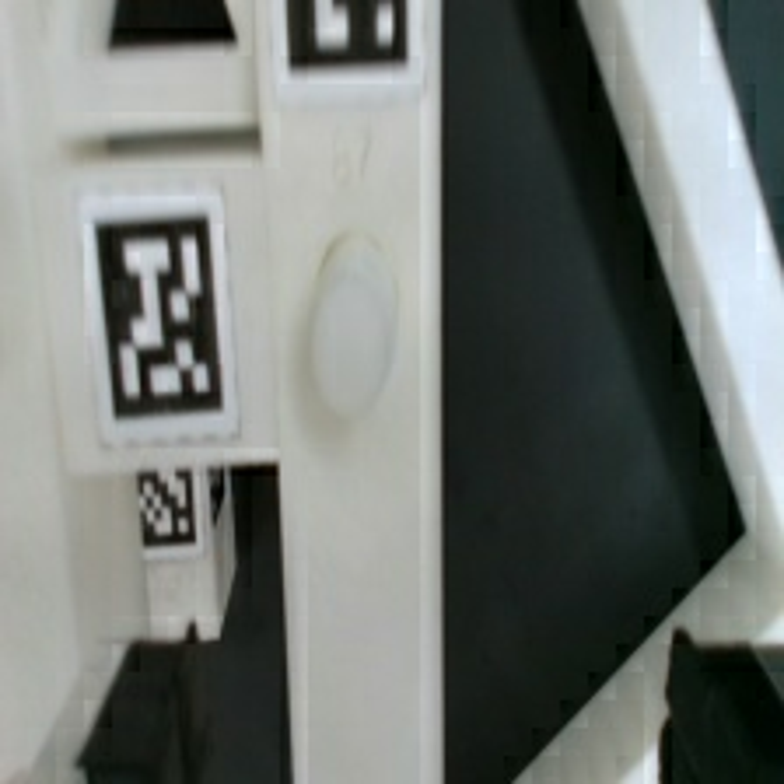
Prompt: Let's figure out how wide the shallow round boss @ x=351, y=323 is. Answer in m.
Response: ~0.013 m

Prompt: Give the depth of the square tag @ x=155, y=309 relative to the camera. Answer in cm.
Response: ~9.8 cm

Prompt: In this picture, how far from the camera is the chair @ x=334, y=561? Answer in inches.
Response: ~4.2 in

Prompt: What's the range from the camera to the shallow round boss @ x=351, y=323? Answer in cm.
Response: ~8.3 cm

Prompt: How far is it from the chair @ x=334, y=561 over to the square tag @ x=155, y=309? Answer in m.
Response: ~0.042 m

